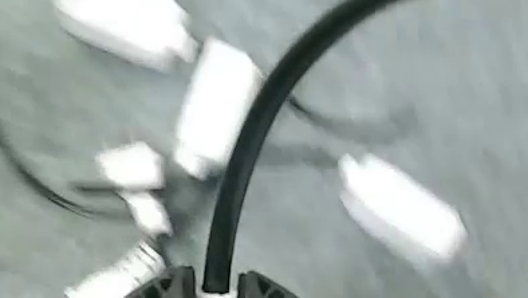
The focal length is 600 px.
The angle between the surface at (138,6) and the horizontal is 2°.
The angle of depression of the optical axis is 66°.
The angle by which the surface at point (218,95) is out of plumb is 85°.
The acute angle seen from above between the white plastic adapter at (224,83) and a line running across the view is 73°.
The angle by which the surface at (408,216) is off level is 9°.
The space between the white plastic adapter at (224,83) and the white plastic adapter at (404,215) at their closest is 51 mm.
